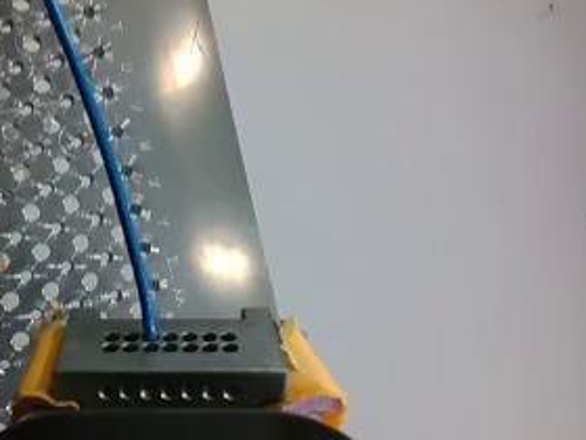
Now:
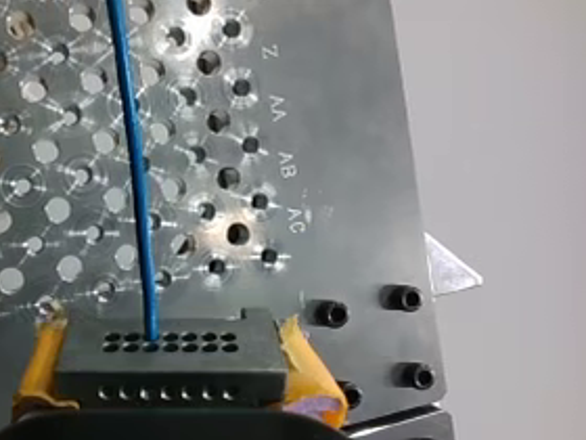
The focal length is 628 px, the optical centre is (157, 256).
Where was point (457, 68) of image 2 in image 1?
[314, 248]
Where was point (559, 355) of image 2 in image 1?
out of view
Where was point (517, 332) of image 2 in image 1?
[379, 432]
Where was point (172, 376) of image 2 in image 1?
on the gripper
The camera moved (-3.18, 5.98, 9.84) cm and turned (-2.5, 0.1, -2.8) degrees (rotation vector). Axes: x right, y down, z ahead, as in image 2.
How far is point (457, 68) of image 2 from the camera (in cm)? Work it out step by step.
Same point in image 1: (314, 248)
Lens distortion: small
With the camera's turn undone = (314, 248) rotated by (2.5, -0.1, 2.8) degrees = (314, 228)
Disparity in y = 228 - 68 = 160 px
Pixels from centre = 228 - 256 = -28 px
Depth = (focal length * move down - pixels from centre * move ahead) / disparity = (628 * 5.98 - (-28) * 9.84) / 160 = (3755.44 - (-275.52)) / 160 = 4030.96 / 160 = 25.2 cm
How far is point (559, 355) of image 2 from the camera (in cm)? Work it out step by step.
Same point in image 1: out of view, so can't triangulate
Estimated depth: about 28.0 cm
